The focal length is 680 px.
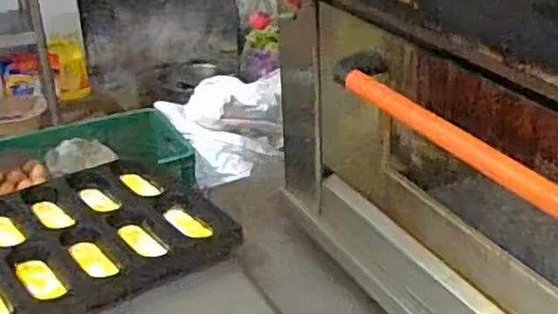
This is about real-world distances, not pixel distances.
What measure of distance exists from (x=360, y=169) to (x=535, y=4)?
52.8cm

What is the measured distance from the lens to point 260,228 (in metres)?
1.361

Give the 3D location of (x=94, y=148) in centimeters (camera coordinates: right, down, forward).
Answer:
(-46.1, -1.8, 174.3)

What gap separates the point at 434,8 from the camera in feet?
2.731

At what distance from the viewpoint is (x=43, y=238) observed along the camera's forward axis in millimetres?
1304

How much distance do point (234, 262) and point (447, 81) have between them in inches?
23.06

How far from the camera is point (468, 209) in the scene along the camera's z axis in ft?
2.998

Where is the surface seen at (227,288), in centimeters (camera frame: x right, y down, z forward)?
(-9.0, 23.2, 118.5)

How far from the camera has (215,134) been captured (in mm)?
1810

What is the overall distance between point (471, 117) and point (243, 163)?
1.003m

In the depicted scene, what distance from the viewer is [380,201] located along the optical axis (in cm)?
111.8

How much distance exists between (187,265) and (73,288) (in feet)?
0.668

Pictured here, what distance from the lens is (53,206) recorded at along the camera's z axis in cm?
140.7

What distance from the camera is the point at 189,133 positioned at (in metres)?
1.813

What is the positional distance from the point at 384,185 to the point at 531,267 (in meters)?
0.320

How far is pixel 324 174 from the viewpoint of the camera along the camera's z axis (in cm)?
125.6

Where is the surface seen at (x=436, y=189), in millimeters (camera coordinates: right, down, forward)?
(228, 48, 969)

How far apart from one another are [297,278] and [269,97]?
0.659m
